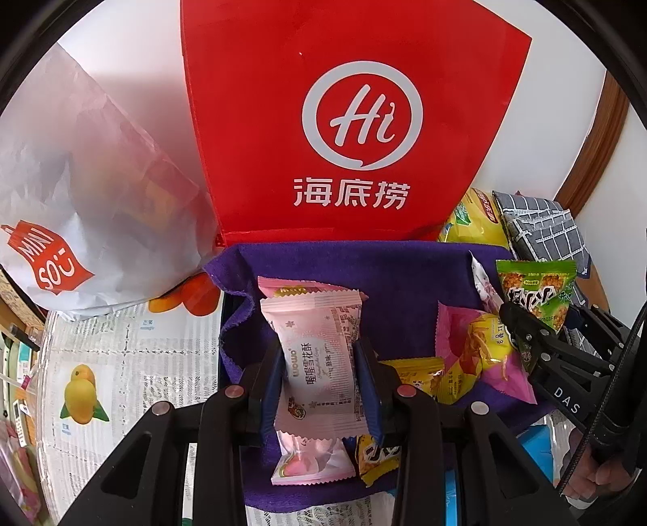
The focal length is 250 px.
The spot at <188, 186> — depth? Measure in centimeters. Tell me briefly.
From where the picture was taken, the spot at <188, 186> is about 19.8 centimeters away.
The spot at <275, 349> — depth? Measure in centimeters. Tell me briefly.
From where the picture was taken, the spot at <275, 349> is about 10.3 centimeters away.
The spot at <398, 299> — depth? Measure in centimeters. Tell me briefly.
From where the picture was taken, the spot at <398, 299> is about 23.7 centimeters away.
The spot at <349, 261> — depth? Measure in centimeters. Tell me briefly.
From where the picture was taken, the spot at <349, 261> is about 23.8 centimeters away.
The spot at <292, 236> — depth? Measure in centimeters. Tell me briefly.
From where the picture was taken, the spot at <292, 236> is about 22.1 centimeters away.
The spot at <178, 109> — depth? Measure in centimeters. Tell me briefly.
From where the picture was taken, the spot at <178, 109> is about 17.3 centimeters away.
